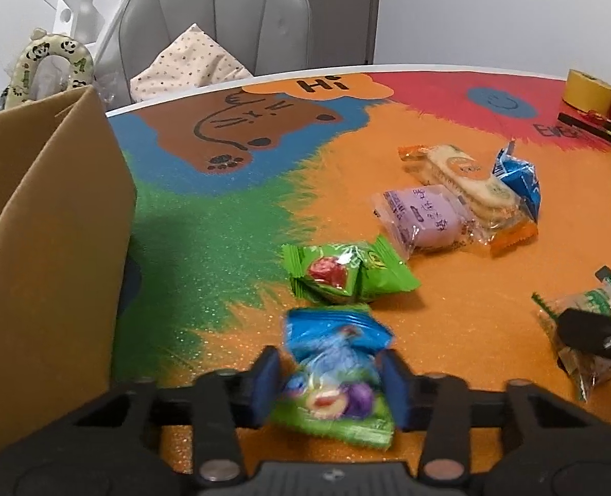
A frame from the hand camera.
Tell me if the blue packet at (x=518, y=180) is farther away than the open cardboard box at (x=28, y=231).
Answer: Yes.
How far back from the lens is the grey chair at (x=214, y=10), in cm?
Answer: It's roughly 83.1 centimeters from the lens.
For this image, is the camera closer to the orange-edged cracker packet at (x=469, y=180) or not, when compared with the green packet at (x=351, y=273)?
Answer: No.
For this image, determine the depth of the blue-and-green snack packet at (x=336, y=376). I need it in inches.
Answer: The blue-and-green snack packet at (x=336, y=376) sits about 5.4 inches away.
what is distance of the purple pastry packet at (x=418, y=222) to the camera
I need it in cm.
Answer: The purple pastry packet at (x=418, y=222) sits about 20.5 centimeters away.
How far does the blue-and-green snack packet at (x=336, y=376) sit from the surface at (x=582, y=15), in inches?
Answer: Roughly 43.7 inches.
